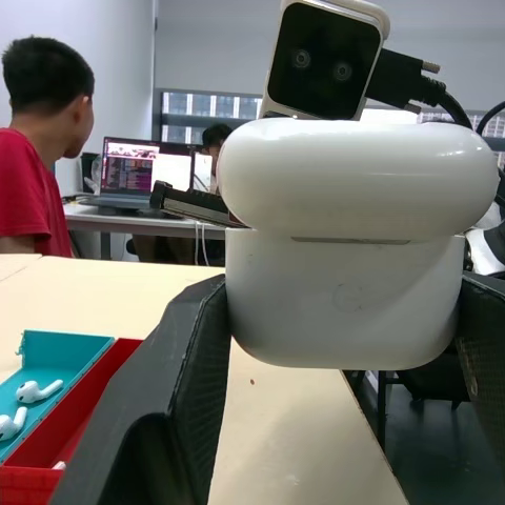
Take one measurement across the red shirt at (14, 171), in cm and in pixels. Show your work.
True size ≈ 23.7 cm
Edges: (14, 130), (14, 236)
Size in the image = 236 - 130 = 106 px
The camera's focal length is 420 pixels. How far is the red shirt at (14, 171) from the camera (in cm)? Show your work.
Distance = focal length · true size / size in the image = 420 · 23.7 / 106 = 93.9 cm
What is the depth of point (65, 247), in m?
0.993
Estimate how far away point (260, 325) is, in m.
0.089
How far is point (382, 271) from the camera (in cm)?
8.4
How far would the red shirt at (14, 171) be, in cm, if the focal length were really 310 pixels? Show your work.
Distance = focal length · true size / size in the image = 310 · 23.7 / 106 = 69.3 cm
